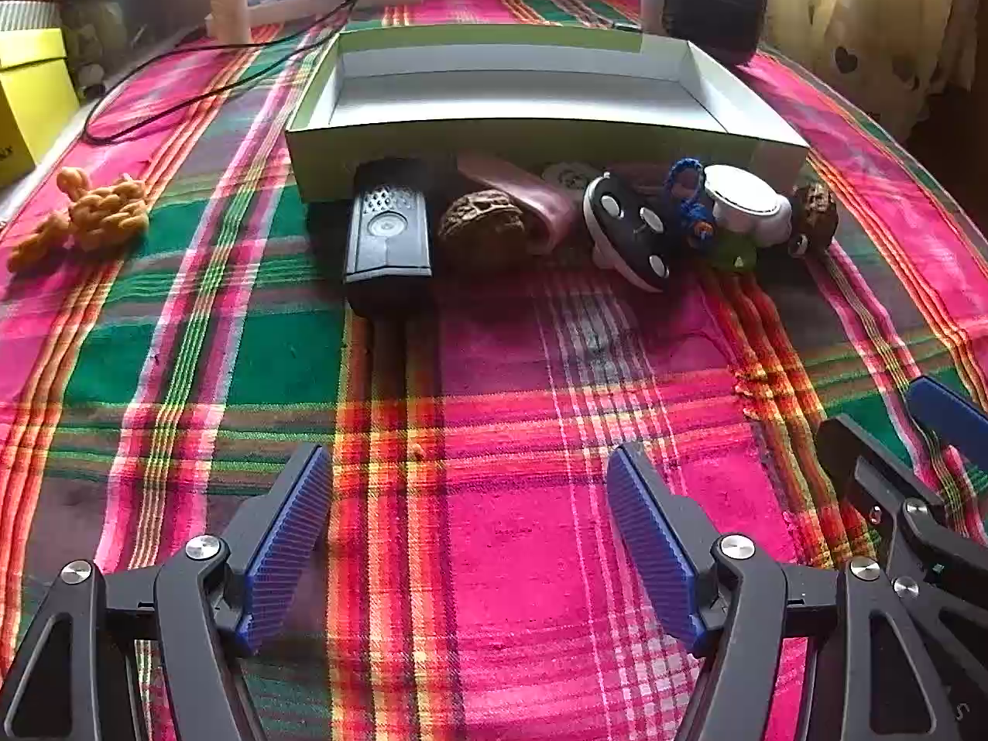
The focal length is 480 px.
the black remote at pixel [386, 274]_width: 0.026 m
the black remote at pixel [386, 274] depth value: 0.136 m
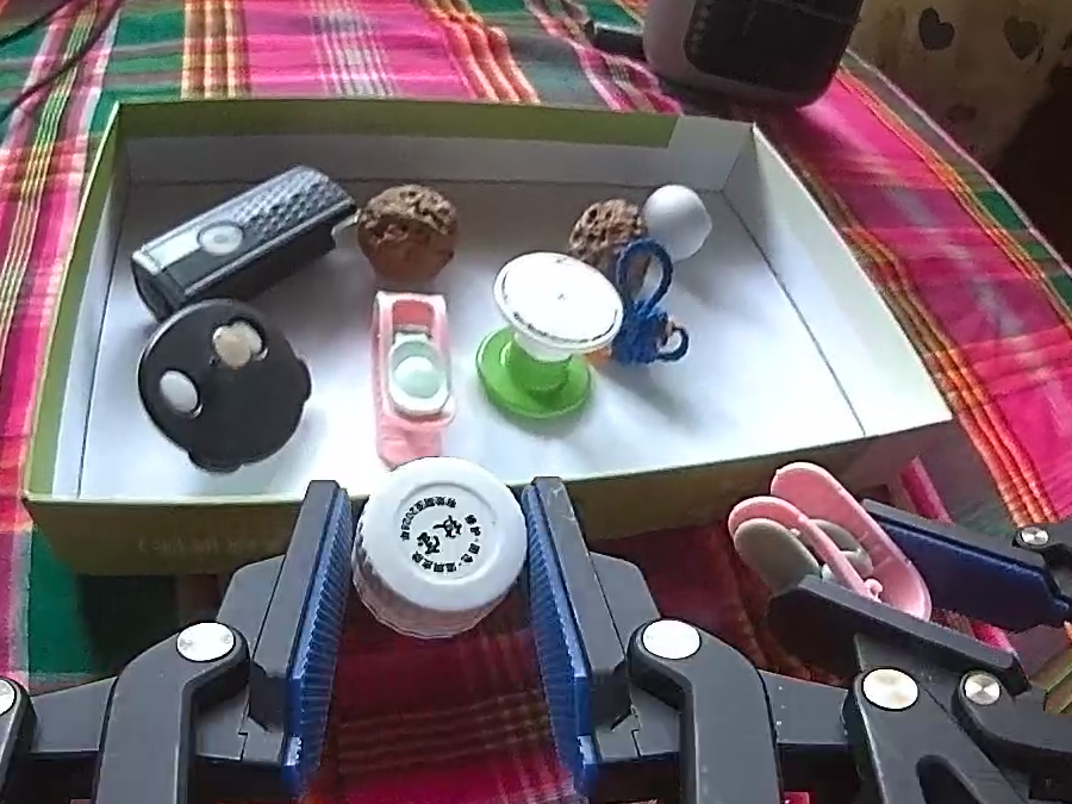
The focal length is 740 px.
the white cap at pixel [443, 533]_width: 0.026 m
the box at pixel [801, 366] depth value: 0.230 m
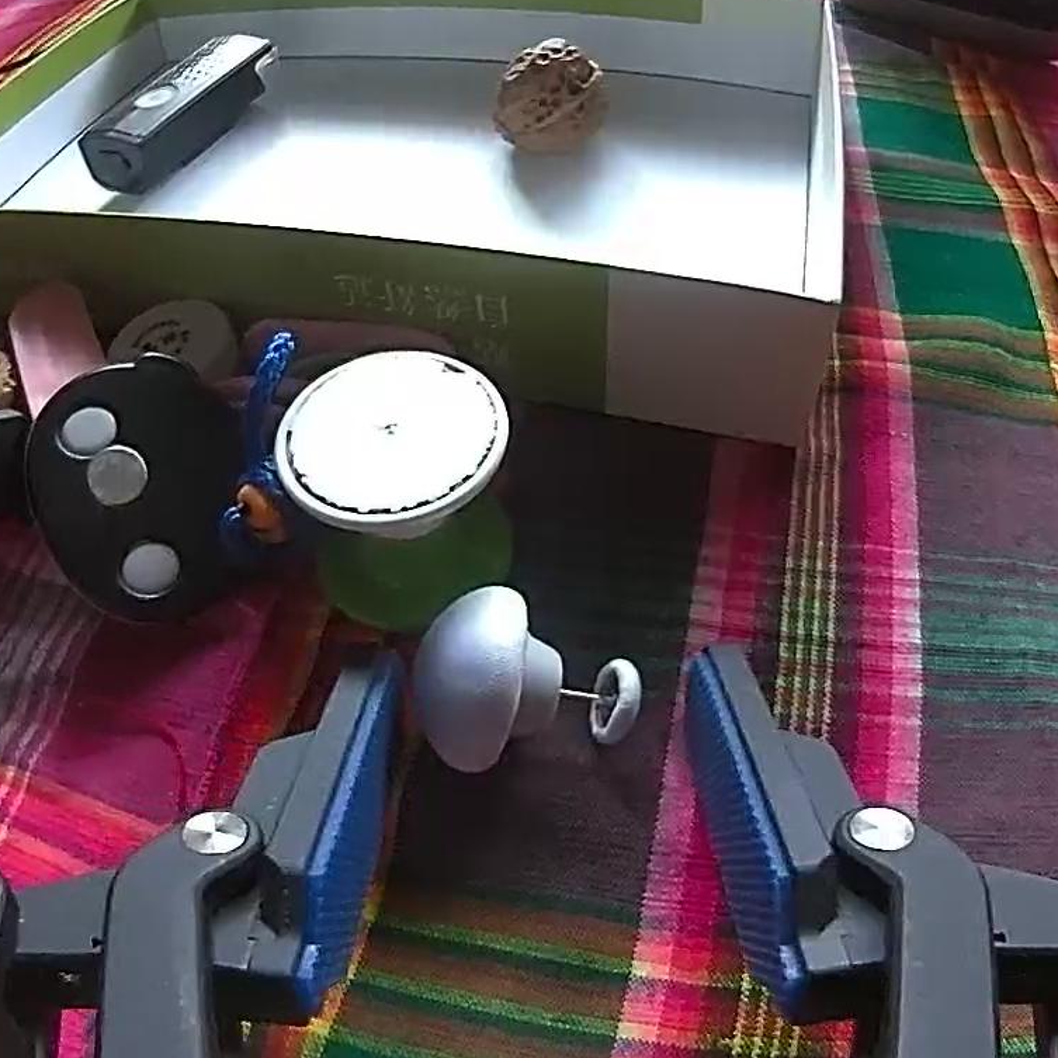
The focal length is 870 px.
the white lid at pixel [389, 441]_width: 0.034 m
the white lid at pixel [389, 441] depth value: 0.121 m
